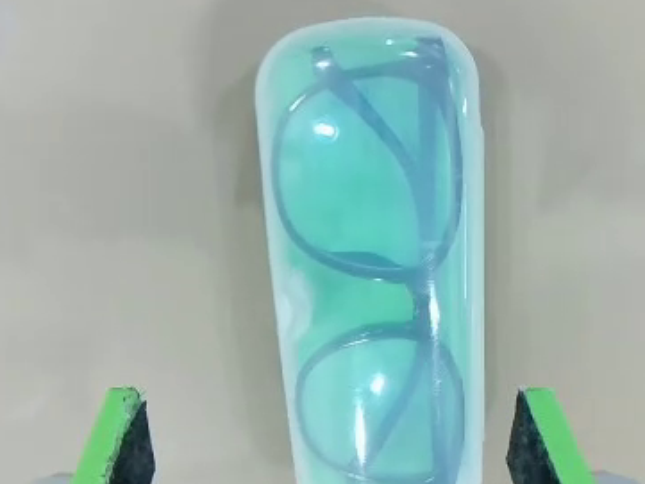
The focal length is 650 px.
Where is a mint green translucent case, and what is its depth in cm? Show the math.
Location: (374, 281)
Edges: (274, 289), (482, 274)
Size in pixels = √((482 - 274)² + (289 - 274)²) = 209 px
Physical size ≈ 6.1 cm
Depth = focal length · physical size / size in pixels = 650 · 6.1 / 209 = 19.0 cm
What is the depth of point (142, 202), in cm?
19.5
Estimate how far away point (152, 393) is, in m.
0.213
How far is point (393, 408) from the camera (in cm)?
18.6
